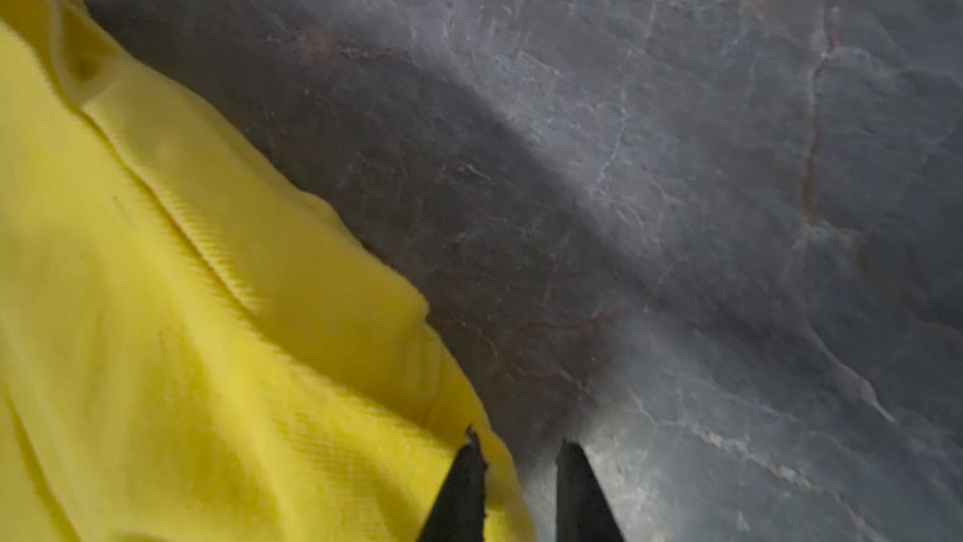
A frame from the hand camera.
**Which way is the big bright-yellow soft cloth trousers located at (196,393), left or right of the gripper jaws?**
left

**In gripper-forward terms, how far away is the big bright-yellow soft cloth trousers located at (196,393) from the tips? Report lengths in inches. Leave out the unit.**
1.3

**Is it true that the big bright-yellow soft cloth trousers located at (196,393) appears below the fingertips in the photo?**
no

